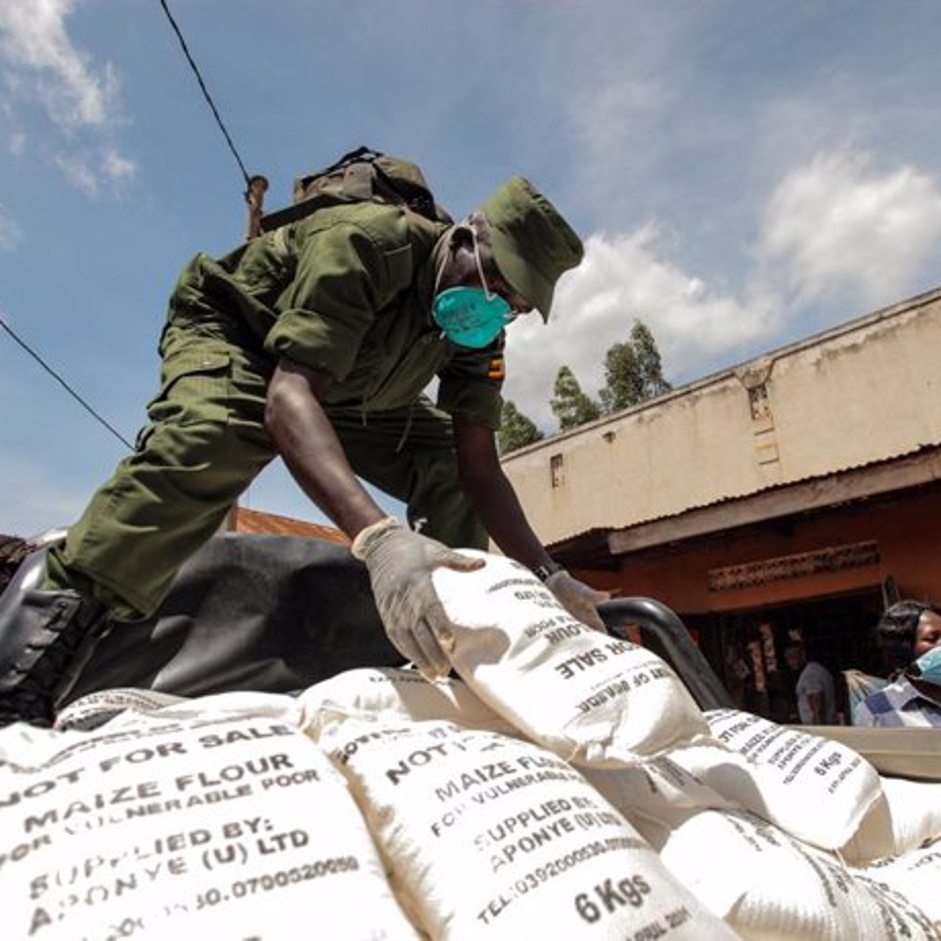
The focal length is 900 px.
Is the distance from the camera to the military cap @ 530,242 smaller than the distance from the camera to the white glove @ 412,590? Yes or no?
No.
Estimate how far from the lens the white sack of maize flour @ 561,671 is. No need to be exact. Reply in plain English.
Close to 101 centimeters.
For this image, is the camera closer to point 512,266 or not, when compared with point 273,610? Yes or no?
Yes.
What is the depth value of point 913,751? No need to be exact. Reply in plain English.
142 centimeters, roughly.
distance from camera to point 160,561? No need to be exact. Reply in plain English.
It's roughly 135 centimeters from the lens.
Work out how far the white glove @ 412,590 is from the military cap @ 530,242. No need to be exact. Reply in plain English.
Just about 72 centimeters.
